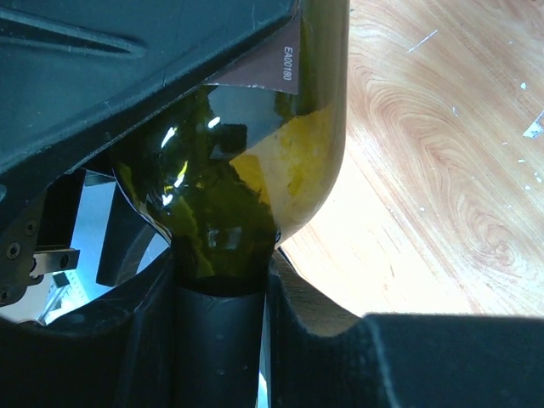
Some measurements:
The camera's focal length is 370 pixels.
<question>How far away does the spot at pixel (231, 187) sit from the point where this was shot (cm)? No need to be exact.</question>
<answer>9cm</answer>
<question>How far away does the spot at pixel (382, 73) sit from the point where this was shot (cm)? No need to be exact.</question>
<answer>29cm</answer>
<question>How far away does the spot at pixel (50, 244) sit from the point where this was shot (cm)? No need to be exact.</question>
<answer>15cm</answer>
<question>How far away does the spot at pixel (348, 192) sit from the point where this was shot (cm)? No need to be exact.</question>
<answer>33cm</answer>
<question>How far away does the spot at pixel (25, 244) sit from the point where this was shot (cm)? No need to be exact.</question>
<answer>12cm</answer>
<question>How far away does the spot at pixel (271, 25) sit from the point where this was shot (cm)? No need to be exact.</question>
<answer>8cm</answer>
